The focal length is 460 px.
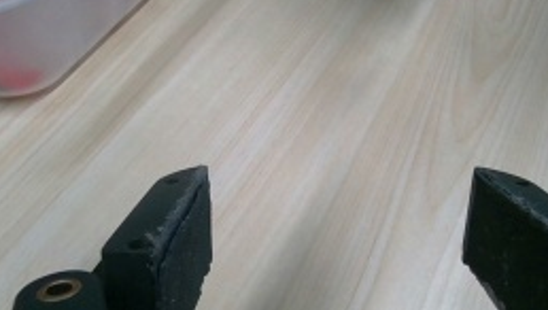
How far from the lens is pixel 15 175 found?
162mm

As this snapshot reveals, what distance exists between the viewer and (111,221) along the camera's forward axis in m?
0.159

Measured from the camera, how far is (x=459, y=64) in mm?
228

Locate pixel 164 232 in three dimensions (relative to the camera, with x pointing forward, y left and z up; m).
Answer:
(0.074, 0.017, -0.012)

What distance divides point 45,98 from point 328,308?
130mm

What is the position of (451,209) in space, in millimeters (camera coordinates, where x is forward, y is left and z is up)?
(183, -72, -22)

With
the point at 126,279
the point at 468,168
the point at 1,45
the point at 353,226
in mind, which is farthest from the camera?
the point at 468,168

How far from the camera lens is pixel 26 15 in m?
0.142

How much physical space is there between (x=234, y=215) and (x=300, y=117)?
0.053 m

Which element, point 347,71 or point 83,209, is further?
point 347,71

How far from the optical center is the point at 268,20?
22.2 centimetres

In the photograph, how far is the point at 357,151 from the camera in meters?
0.190

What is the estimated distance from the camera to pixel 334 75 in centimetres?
21.0

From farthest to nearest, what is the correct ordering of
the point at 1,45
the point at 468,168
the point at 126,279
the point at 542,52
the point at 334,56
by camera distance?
the point at 542,52 > the point at 334,56 > the point at 468,168 > the point at 1,45 > the point at 126,279

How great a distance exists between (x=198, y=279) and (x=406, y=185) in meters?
0.118

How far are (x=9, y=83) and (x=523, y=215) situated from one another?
0.164m

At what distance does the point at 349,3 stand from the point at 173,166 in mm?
130

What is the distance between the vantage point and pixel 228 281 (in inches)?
6.06

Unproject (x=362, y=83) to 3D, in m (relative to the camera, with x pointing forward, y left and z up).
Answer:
(0.210, -0.040, 0.032)

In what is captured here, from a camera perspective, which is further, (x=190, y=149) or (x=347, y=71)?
(x=347, y=71)

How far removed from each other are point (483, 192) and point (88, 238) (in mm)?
123

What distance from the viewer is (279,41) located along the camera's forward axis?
216mm

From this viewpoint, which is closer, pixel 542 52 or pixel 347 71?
pixel 347 71
